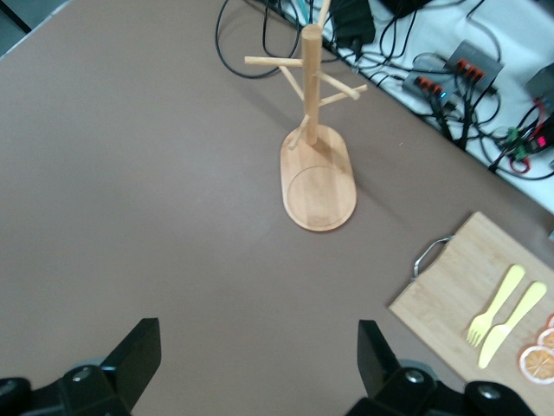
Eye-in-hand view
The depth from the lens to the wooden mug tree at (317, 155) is 0.66 metres.
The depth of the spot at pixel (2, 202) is 0.70 metres.
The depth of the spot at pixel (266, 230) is 0.64 metres.
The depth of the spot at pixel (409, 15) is 0.74 metres.
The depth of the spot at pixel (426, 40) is 0.72 metres.
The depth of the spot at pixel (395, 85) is 0.70 metres.
